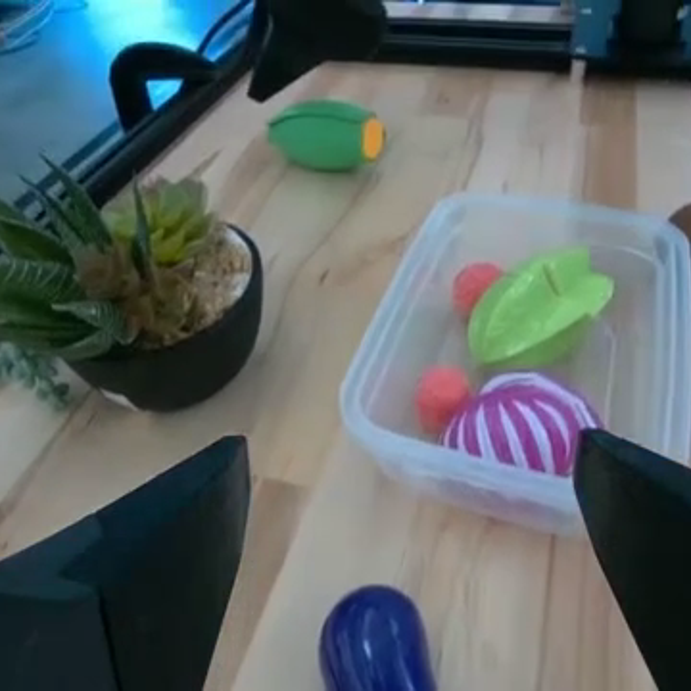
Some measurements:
distance from fingertips to the purple eggplant at column 373, row 634: 10.8 centimeters.
fingers to the plant pot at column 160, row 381 forward along the gripper's pointing direction: 15.0 centimeters.
fingertip plane to the purple-and-white striped toy vegetable at column 519, row 425: 11.1 centimeters.
distance from camera to the tupperware: 30.2 centimeters.
end effector lateral offset to the tupperware: Right: 12.4 centimeters.
